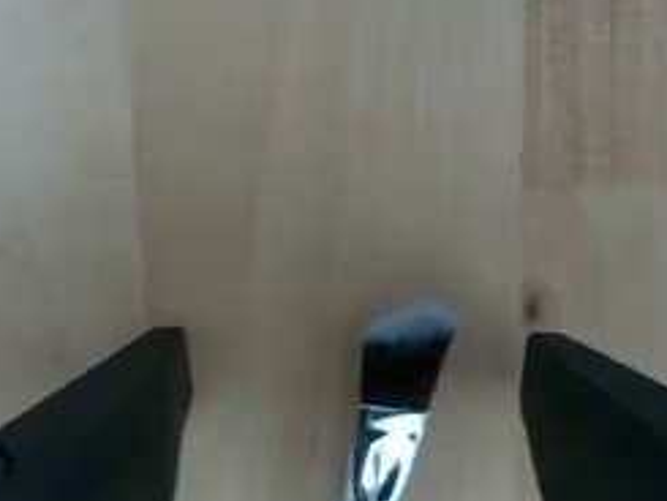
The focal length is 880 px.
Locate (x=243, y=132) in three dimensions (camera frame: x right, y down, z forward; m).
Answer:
(-0.009, -0.012, 0.089)

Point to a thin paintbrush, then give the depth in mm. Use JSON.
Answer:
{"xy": [396, 385], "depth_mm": 97}

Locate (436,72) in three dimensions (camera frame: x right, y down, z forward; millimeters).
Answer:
(10, -18, 90)

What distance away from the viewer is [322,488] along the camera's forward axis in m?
0.099

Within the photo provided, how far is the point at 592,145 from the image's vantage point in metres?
0.094

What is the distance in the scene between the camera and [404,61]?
89 mm

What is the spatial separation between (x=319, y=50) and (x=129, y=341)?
0.036 m

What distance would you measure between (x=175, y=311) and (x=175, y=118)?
0.067ft

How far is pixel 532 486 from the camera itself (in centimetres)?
10.2

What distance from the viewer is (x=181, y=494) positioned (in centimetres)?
9.8

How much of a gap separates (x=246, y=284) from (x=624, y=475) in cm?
4.0

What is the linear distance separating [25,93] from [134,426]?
0.114ft

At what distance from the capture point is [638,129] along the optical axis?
94 mm

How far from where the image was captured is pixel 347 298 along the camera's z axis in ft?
0.310

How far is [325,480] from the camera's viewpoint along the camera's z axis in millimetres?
99
